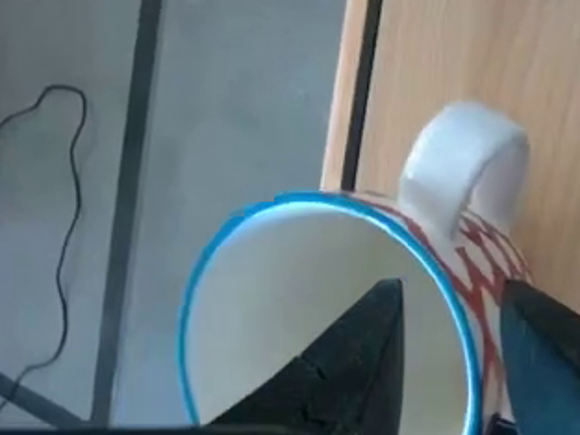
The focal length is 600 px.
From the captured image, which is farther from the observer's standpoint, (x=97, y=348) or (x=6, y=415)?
(x=6, y=415)

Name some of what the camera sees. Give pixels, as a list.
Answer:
- handle [464,167]

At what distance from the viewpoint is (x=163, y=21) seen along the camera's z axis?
1.485 metres

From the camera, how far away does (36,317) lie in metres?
1.827

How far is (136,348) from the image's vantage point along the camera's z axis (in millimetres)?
1615

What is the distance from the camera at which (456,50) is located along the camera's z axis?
22.1 centimetres

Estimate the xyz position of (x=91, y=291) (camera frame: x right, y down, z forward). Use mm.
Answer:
(-506, 193, 1692)

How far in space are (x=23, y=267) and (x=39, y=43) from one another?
24.51 inches

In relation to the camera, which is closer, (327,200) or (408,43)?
(327,200)

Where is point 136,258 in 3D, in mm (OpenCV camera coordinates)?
(-373, 101, 1592)

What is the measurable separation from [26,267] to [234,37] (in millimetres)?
930

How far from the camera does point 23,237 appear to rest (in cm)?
183.2

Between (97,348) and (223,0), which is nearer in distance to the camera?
(223,0)

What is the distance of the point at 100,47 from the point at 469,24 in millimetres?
1531

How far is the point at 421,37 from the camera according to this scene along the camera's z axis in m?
0.229

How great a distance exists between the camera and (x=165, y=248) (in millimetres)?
1534

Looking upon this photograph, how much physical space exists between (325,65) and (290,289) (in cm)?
116.4

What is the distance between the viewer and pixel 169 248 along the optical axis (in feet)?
5.007
